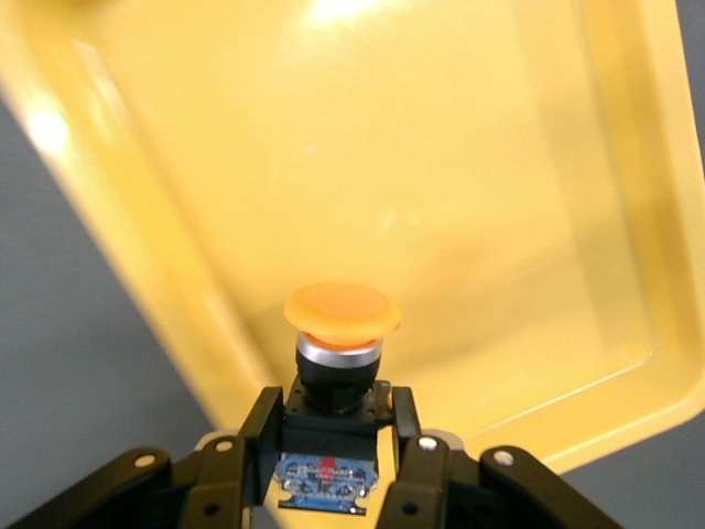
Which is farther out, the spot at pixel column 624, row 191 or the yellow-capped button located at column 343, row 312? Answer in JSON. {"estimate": "spot at pixel column 624, row 191"}
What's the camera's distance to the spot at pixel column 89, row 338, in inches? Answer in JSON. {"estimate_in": 9.1}
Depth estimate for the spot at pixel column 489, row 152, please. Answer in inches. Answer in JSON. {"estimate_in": 8.6}
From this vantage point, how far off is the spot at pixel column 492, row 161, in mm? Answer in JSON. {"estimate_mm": 220}
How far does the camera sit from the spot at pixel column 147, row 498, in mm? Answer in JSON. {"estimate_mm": 103}
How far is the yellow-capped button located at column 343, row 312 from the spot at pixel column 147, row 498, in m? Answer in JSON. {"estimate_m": 0.073}
